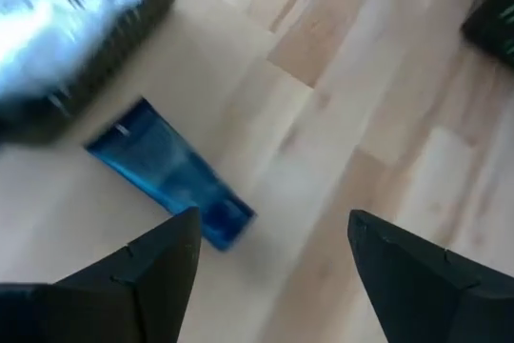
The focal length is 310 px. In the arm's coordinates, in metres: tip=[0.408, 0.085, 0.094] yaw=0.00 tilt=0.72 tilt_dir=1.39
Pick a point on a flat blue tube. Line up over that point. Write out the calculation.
Flat blue tube: at (169, 186)
Where the gripper would land: (244, 252)
Error right in the picture ~ -0.044 m
Error up in the picture ~ 0.033 m
Picture right, in the arm's axes = (cos(yaw), sin(yaw)) = (cos(0.00), sin(0.00)) = (1.000, 0.000)
Picture up, in the arm's axes = (-sin(yaw), cos(yaw)) = (0.000, 1.000)
Move = error right * picture right + error up * picture up = -0.044 * (1.000, 0.000) + 0.033 * (0.000, 1.000) = (-0.044, 0.033) m
Target = tip + move = (0.408, 0.085) + (-0.044, 0.033) = (0.364, 0.118) m
Length of the move = sqrt((-0.044)**2 + 0.033**2) = 0.055 m
Lined up to begin with (within 0.02 m)? 0.055 >= 0.02, so no
